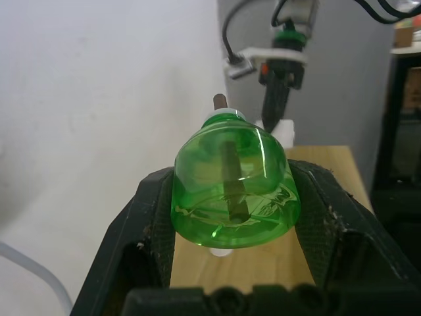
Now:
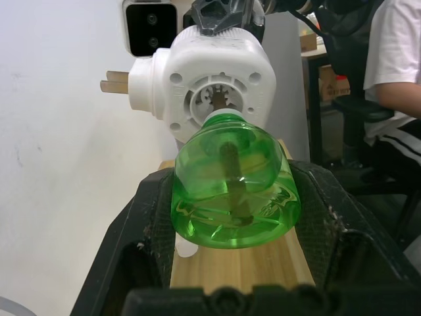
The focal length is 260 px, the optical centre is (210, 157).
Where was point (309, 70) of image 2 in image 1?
[397, 70]
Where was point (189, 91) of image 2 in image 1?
moved
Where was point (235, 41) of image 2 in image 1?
moved
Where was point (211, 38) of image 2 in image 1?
moved
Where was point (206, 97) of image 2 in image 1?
moved
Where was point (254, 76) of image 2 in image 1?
moved
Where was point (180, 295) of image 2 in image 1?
on the gripper
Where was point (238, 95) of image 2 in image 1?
moved
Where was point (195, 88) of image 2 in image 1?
moved
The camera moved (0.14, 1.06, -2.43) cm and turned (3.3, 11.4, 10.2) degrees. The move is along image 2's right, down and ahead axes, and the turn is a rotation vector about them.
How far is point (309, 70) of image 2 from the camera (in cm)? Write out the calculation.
Same point in image 1: (397, 70)
Lens distortion: small
With the camera's turn undone = (397, 70) rotated by (-3.3, -11.4, -10.2) degrees = (311, 71)
Disparity in x = 311 - 309 = 2 px, too small to triangulate
Estimated depth ≈ 97.4 cm
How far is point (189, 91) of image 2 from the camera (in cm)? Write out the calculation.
Same point in image 1: it moved, so can't triangulate
Estimated depth ≈ 12.3 cm
